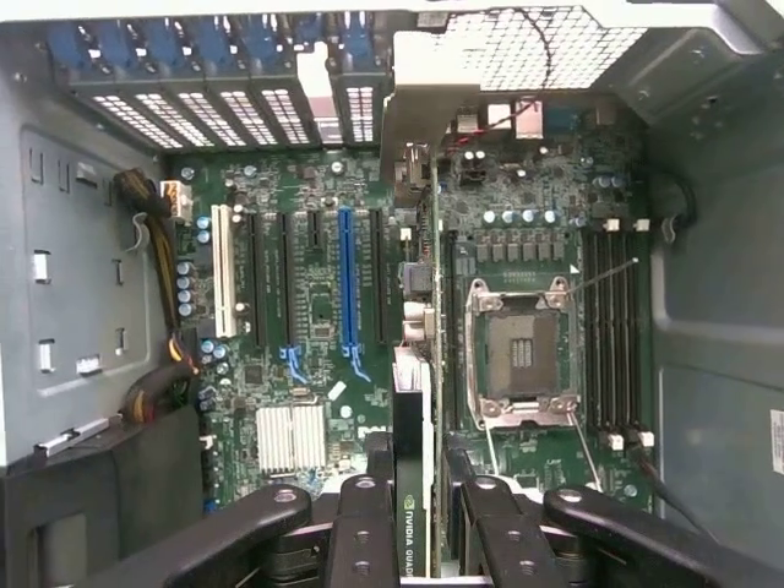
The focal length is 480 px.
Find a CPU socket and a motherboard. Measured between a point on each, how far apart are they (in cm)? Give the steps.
CPU socket: at (522, 354), depth ≈ 32.6 cm
Motherboard: at (306, 305), depth ≈ 32.3 cm
Gap across the image ≈ 14.9 cm
Depth gap = 32.6 - 32.3 = 0.3 cm
Total distance = sqrt(gap across the image^2 + depth gap^2) = sqrt(14.9^2 + 0.3^2) = 14.9 cm
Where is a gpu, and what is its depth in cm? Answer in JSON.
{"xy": [415, 430], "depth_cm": 13.6}
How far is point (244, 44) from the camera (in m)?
0.210
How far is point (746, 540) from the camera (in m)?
0.248
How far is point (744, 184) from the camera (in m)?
0.241
